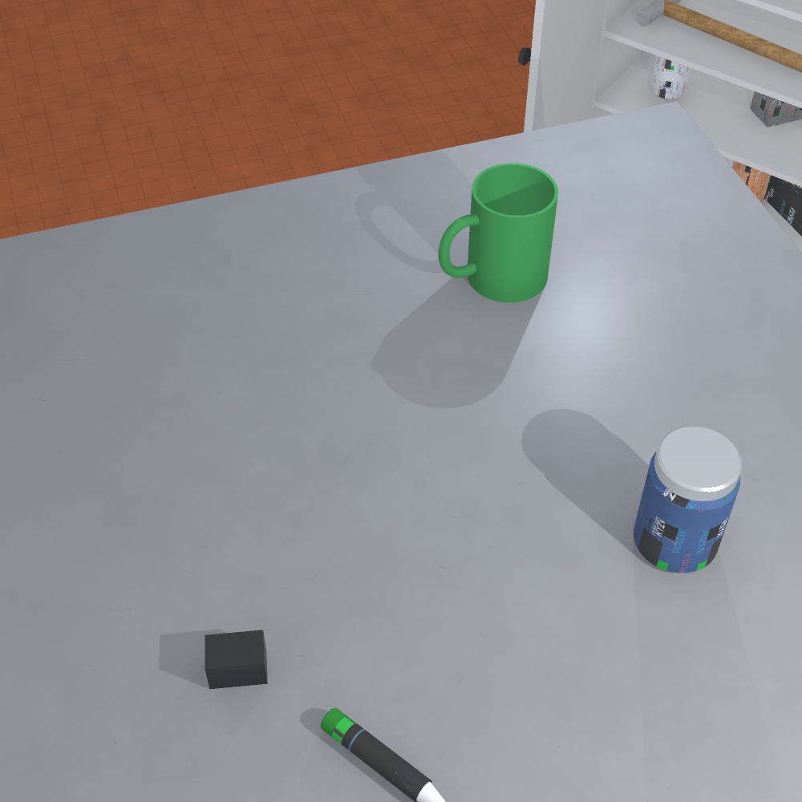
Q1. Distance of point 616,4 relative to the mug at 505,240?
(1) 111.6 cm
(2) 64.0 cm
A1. 1

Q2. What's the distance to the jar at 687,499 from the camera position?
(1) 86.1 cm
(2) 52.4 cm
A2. 1

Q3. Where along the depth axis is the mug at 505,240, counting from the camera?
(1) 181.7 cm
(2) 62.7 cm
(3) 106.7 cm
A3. 3

